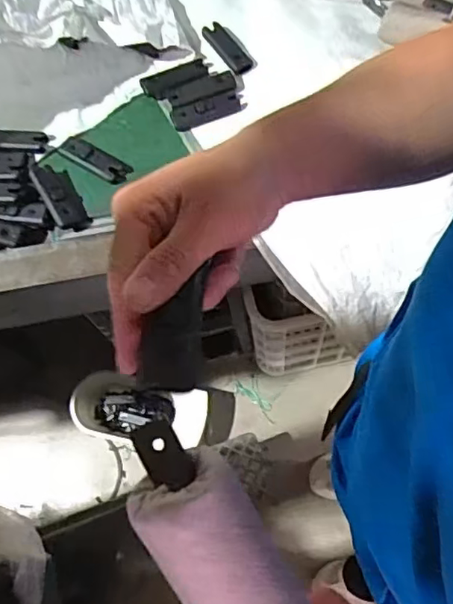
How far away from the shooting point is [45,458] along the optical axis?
4.648 ft

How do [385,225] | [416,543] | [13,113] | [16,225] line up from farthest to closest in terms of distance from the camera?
[13,113] > [16,225] > [385,225] > [416,543]

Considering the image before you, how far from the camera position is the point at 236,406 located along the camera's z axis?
139.3 centimetres

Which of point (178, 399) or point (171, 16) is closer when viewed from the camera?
point (171, 16)

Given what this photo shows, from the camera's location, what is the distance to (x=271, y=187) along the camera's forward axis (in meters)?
0.325

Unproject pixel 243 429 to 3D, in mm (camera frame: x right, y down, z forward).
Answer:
(41, 298, 1366)

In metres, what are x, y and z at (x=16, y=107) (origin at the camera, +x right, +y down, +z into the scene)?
(-0.245, -0.228, 0.697)

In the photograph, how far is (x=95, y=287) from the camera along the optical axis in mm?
626

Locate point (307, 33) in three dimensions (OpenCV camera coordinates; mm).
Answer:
(100, -332, 715)

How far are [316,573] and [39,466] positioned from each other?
681mm

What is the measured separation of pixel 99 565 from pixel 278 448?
18.00 inches

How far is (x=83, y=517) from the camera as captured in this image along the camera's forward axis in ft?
4.228

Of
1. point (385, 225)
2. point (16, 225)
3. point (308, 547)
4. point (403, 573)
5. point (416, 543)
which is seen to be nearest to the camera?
point (416, 543)

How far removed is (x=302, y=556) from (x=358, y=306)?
852mm

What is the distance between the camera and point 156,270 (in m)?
0.266

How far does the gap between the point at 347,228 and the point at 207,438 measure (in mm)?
915

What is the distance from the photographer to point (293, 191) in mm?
347

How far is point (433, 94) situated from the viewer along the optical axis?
0.362 metres

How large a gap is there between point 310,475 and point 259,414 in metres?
0.181

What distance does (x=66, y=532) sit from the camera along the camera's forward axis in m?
1.271

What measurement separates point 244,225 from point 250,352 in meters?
1.162

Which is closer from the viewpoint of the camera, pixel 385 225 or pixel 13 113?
pixel 385 225

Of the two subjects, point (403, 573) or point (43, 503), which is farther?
point (43, 503)
